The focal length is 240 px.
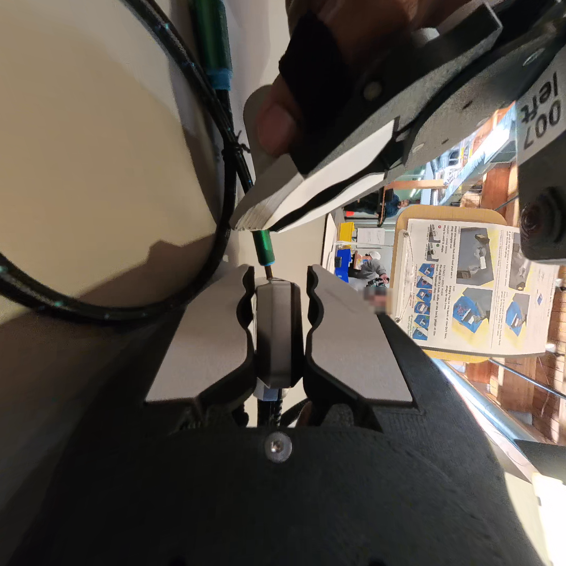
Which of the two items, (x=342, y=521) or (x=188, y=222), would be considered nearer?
(x=342, y=521)

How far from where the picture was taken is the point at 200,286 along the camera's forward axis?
0.406 feet

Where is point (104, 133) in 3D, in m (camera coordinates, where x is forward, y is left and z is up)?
(0.079, 0.059, 0.050)

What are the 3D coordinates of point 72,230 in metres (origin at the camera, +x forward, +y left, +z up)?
(0.073, 0.065, 0.016)

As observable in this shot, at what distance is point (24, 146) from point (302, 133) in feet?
0.306

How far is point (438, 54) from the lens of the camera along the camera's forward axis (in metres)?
0.075

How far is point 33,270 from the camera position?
6.5 cm

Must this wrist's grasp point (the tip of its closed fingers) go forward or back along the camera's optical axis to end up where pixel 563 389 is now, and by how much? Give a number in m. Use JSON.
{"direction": "forward", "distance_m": 2.552}

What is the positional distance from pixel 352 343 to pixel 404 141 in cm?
10.3

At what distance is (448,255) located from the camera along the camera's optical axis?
0.524 meters

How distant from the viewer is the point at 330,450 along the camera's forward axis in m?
0.049

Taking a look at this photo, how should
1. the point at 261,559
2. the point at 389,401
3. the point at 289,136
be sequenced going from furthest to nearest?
the point at 289,136 → the point at 389,401 → the point at 261,559

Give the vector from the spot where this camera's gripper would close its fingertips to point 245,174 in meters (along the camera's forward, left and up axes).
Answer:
(-0.003, 0.022, 0.056)

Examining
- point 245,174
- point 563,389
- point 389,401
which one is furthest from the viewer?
point 563,389

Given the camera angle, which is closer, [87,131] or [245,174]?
[87,131]

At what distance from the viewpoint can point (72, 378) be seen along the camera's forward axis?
3.03 inches

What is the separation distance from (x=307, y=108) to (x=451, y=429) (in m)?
0.121

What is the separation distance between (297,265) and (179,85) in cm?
22.4

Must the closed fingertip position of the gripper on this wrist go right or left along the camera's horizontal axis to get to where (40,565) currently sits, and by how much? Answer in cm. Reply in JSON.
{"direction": "left", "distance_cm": 3.7}

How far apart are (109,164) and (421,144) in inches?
5.26

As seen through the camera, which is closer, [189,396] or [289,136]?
[189,396]

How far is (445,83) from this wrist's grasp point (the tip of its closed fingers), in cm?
10.5

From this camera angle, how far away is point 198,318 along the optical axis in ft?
0.293

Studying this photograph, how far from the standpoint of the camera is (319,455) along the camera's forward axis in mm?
48

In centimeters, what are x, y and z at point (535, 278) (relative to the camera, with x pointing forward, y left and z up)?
(55.3, -58.7, 1.0)

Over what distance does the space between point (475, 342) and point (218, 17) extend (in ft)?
2.151

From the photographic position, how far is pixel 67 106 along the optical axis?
0.225ft
